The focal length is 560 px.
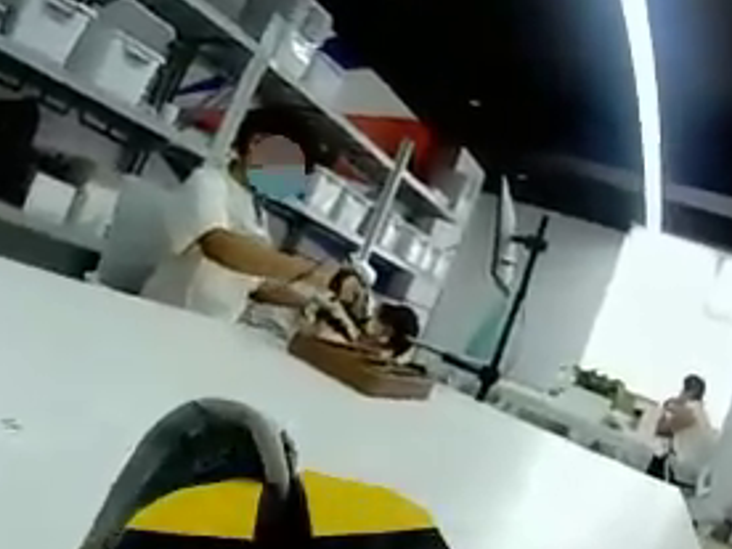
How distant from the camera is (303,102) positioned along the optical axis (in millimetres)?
3054

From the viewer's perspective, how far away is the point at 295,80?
9.269ft

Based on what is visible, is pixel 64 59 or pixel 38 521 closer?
pixel 38 521

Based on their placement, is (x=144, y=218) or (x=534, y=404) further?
(x=534, y=404)

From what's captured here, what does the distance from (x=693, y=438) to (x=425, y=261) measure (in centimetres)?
270.2

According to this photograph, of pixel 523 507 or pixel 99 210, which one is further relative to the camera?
pixel 99 210

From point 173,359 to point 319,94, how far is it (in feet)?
8.347

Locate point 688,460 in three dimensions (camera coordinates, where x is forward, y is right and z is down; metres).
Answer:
(3.803, 2.636, 1.505)

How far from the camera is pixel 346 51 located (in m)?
4.034

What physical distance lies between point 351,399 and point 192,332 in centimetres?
32.9

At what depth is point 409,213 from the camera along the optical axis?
15.003ft

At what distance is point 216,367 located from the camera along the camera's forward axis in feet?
2.791

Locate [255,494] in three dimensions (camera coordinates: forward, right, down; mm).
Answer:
(102, -20, 43)

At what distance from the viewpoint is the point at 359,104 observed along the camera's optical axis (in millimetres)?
4233

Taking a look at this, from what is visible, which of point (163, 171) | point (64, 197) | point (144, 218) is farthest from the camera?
point (163, 171)

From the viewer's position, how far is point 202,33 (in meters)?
2.487

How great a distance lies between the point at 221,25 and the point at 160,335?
1.891 m

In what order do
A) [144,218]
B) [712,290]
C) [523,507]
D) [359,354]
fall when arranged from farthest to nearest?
[712,290], [144,218], [359,354], [523,507]

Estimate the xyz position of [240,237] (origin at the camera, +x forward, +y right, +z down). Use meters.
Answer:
(1.495, -0.341, -0.100)

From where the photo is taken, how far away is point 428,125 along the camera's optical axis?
480.4 cm

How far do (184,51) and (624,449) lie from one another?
3.277 metres

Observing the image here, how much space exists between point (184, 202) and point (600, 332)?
178.34 inches

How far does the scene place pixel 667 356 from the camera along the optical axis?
4804 millimetres
